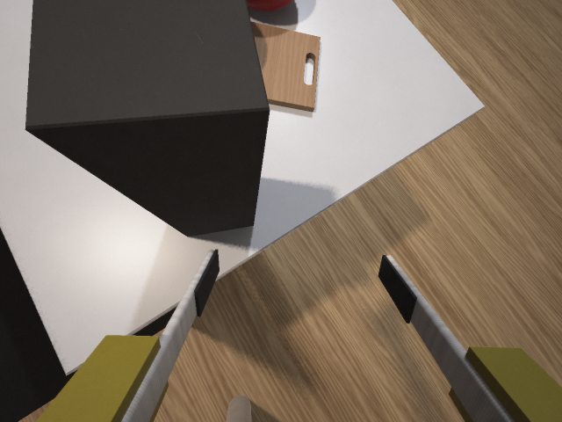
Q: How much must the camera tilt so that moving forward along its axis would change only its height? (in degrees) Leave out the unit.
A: 17
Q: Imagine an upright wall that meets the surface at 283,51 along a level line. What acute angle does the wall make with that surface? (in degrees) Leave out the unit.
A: 90
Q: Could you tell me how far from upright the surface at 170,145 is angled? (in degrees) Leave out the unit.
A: 0
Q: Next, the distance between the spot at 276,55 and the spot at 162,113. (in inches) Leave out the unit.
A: 13.5
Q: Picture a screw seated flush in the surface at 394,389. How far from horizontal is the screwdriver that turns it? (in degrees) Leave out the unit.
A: 90
